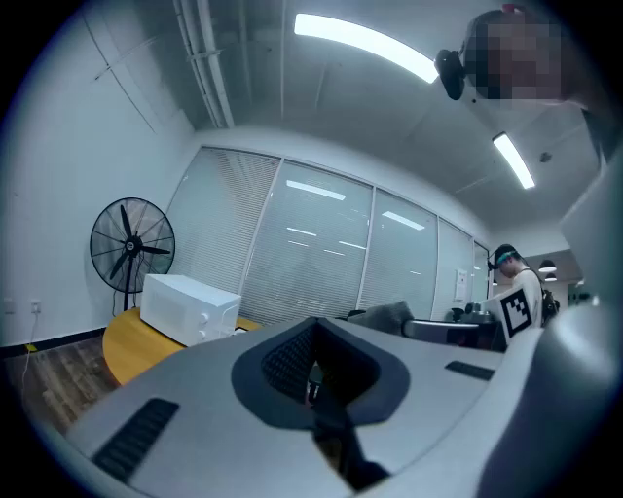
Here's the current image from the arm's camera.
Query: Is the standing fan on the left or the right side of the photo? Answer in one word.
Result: Left
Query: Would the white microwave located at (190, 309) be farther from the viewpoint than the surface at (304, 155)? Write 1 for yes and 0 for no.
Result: 0
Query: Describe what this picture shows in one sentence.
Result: A fisheye view of an office-like room shows a black fan on the left, a white microwave on a yellow table, a row of glass panels with blinds, a person standing on the right, and a dark-rimmed opening in a grey surface up close.
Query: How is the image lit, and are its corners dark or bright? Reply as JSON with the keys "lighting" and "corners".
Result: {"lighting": "bright white ceiling lights", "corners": "dark"}
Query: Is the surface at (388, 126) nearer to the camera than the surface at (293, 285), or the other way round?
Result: surface at (293, 285)
